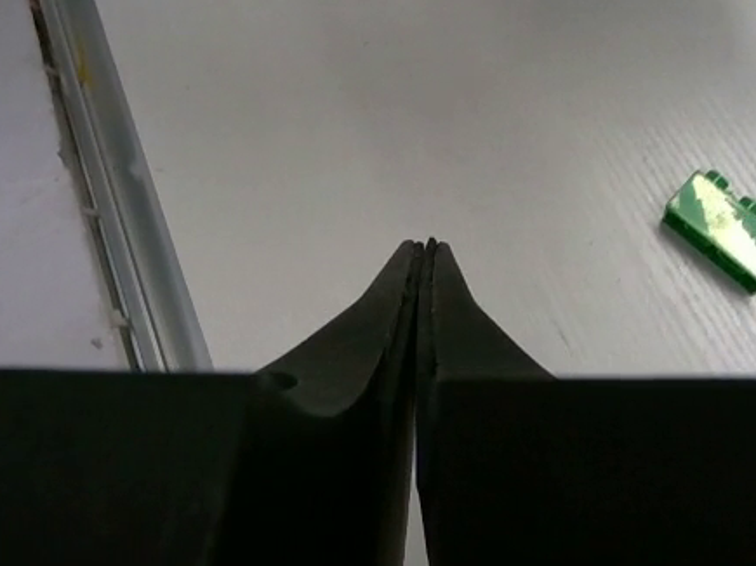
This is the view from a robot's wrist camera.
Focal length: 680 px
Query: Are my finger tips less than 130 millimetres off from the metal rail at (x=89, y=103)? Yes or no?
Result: No.
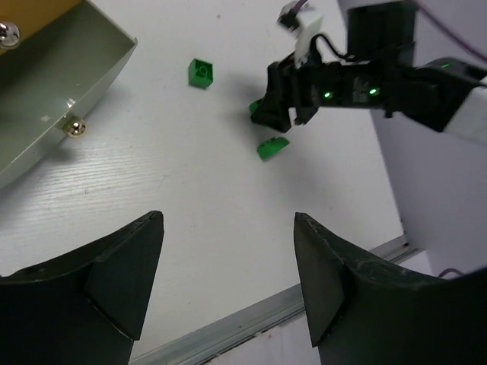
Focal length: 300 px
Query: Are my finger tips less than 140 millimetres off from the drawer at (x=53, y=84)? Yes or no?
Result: No.
